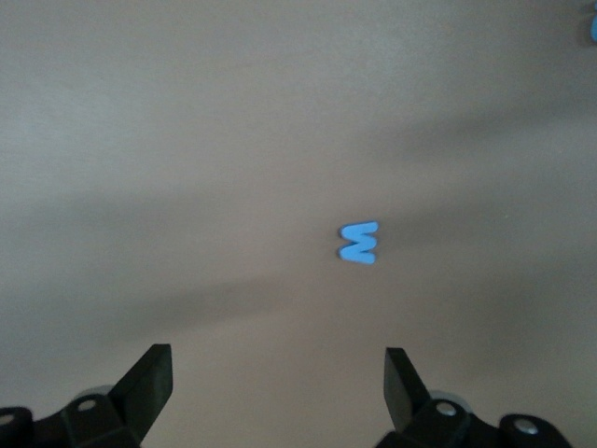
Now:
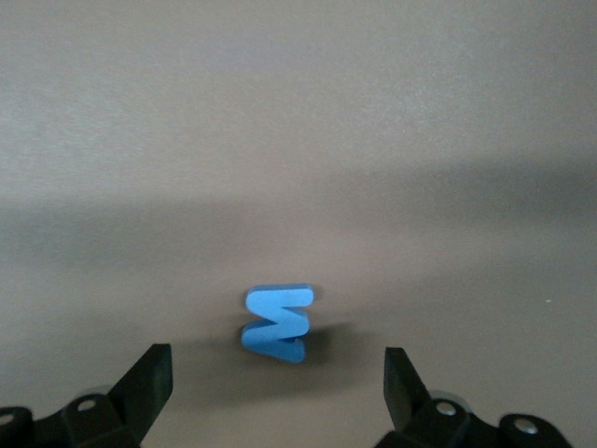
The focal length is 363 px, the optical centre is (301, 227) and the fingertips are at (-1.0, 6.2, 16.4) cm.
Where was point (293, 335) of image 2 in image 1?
[368, 248]
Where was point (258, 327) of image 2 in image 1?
[348, 246]
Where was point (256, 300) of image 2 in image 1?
[347, 231]
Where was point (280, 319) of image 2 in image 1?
[361, 240]
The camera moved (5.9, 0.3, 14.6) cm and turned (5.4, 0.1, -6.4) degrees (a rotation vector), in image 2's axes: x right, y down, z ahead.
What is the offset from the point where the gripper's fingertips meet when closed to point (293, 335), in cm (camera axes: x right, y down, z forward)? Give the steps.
Same point in image 1: (368, 248)
Lens distortion: small
With the camera's turn undone = (368, 248) rotated by (-5.4, -0.1, 6.4) degrees = (363, 290)
Parallax in x = 363 - 293 = 70 px
Pixels from centre = 363 - 301 = 62 px
Depth = (focal length · move right - pixels from centre · move ahead) / parallax = (363 · 5.9 - 62 · 14.6) / 70 = (2141.7 - 905.2) / 70 = 1236.5 / 70 = 17.7 cm
Right of the camera = (x - centre x) · depth / focal length = (293 - 301) · 17.7 / 363 = -0.4 cm
Down from the camera = (y - centre y) · depth / focal length = (335 - 227) · 17.7 / 363 = 5.3 cm
From the fingertips = (right, down, depth) - fingertips = (-0.4, 5.3, 17.7) - (-1.0, 6.2, 16.4) = (0.6, -0.9, 1.3) cm
Between the fingers? maybe
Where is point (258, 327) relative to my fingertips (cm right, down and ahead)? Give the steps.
Same point in image 1: (348, 246)
Lens distortion: small
With the camera's turn undone = (348, 246) rotated by (-5.4, -0.1, 6.4) degrees = (343, 286)
Parallax in x = 343 - 258 = 85 px
Pixels from centre = 343 - 301 = 42 px
Depth = (focal length · move right - pixels from centre · move ahead) / parallax = (363 · 5.9 - 42 · 14.6) / 85 = (2141.7 - 613.2) / 85 = 1528.5 / 85 = 18.0 cm
Right of the camera = (x - centre x) · depth / focal length = (258 - 301) · 18.0 / 363 = -2.1 cm
Down from the camera = (y - centre y) · depth / focal length = (327 - 227) · 18.0 / 363 = 5.0 cm
From the fingertips = (right, down, depth) - fingertips = (-2.1, 5.0, 18.0) - (-1.0, 6.2, 16.4) = (-1.1, -1.2, 1.6) cm
Between the fingers? no
